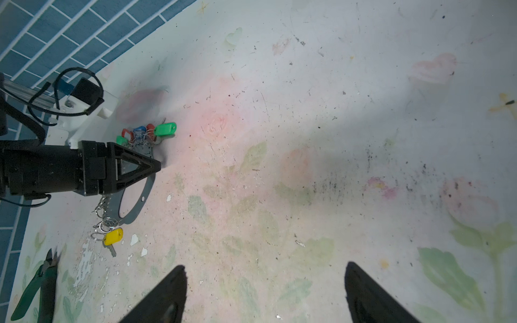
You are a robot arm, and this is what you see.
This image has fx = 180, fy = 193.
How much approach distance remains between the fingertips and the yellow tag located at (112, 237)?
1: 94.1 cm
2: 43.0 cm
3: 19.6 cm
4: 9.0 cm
3: 19.6 cm
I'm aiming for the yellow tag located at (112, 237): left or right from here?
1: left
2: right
1: left
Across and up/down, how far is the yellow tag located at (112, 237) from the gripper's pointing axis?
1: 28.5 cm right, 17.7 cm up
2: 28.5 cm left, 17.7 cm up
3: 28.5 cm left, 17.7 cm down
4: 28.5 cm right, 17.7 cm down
3: 28.5 cm left, 17.7 cm down
